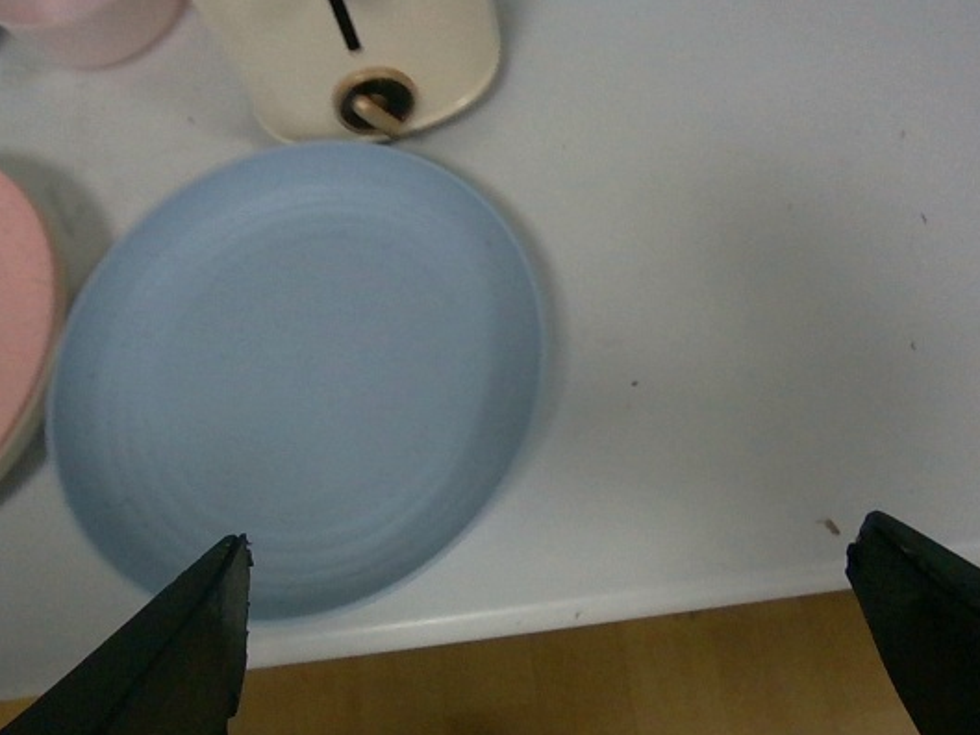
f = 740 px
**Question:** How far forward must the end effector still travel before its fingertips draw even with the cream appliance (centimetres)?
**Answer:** 25.7 centimeters.

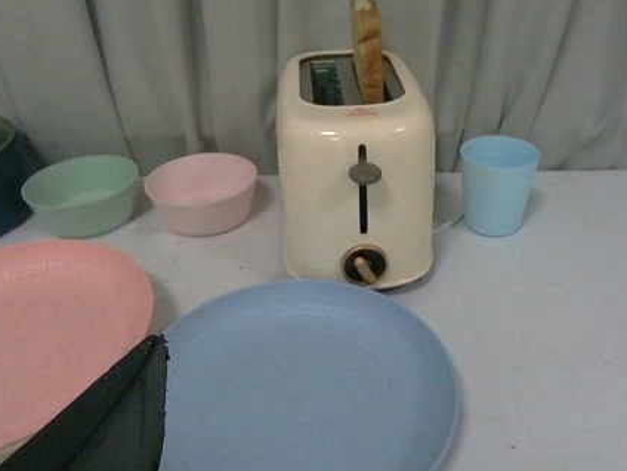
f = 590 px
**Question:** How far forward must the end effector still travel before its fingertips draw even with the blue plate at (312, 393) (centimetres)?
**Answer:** 22.4 centimeters.

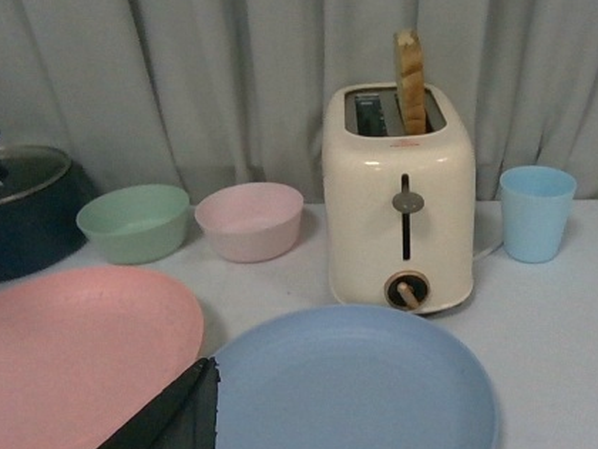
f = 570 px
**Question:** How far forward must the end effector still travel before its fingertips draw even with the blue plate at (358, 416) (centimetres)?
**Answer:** 22.1 centimeters.

